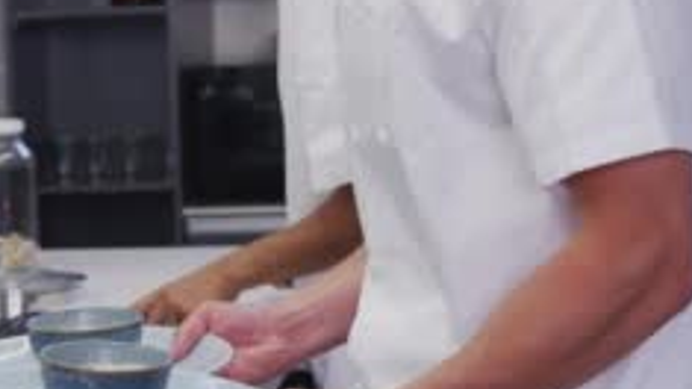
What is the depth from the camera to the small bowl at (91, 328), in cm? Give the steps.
Opposite edges: (26, 335), (143, 319)
Physical size across the view ≈ 10.5 cm
Apparent size = sqrt((143 - 26)^2 + (335 - 319)^2) = 118 px
Focal length ≈ 1670 px
Distance from the camera = focal length * physical size / apparent size = 1670 * 10.5 / 118 = 148.6 cm
